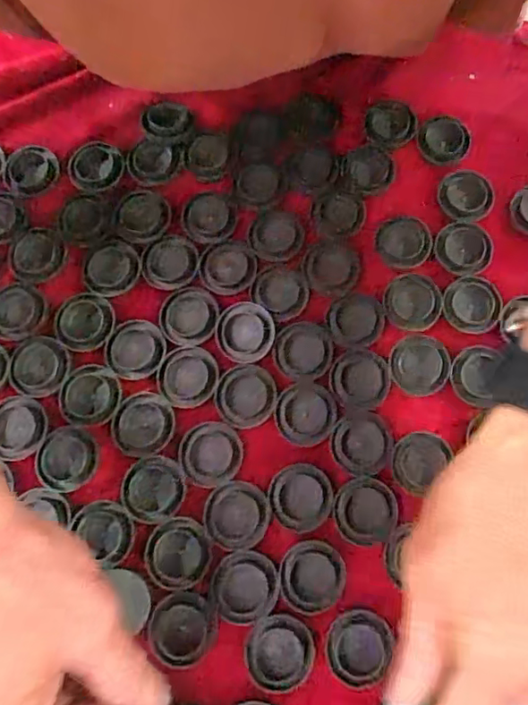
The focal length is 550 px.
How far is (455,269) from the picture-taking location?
1.000 ft

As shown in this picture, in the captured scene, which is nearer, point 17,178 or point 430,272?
point 430,272

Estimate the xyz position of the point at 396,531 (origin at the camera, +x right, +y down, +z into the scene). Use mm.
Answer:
(68, 90, 286)

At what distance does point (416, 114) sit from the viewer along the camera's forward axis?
31.6 cm

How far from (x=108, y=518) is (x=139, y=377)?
0.073m

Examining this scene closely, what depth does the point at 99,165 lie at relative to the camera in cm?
33.8

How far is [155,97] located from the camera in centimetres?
33.4

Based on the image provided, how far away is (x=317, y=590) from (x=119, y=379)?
5.97 inches

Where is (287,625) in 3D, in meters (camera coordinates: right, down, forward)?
(0.013, 0.133, 0.289)

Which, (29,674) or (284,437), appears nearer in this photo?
(29,674)

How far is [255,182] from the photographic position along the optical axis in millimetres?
324

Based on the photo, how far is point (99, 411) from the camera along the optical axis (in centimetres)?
31.6

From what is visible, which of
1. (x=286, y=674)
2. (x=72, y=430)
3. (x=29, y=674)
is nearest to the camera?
(x=29, y=674)

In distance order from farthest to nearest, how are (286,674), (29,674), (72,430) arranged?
(72,430)
(286,674)
(29,674)

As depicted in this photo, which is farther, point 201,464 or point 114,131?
point 114,131

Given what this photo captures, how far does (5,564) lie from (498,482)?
17.4 cm

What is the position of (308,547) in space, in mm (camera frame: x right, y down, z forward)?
(24, 98, 294)

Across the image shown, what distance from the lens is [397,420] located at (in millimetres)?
298

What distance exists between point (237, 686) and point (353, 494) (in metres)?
0.105

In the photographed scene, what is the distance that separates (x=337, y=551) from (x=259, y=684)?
0.070m

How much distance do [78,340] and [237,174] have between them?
133 mm

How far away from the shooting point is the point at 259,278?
0.317 m

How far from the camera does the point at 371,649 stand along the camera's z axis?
280 mm
